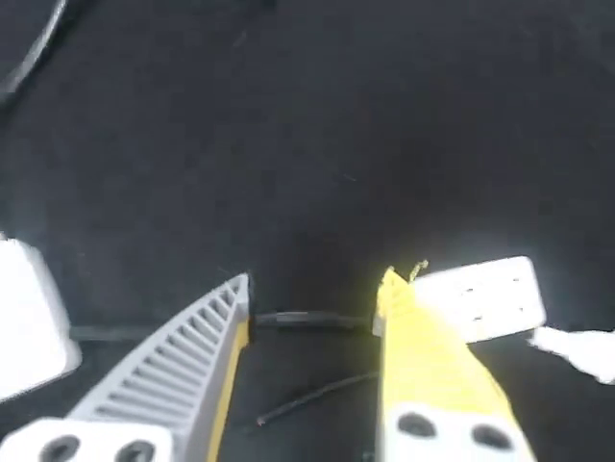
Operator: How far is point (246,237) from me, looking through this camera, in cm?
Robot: Point (246,237) sits about 19.9 centimeters away.
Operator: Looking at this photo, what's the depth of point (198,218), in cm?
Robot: Roughly 19.7 centimeters from the viewpoint.
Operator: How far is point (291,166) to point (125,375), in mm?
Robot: 139 millimeters or so.
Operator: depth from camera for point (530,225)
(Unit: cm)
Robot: Point (530,225) sits about 22.2 centimeters away.
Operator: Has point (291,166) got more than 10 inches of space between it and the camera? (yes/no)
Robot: no
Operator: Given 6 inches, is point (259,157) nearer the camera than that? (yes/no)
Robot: no
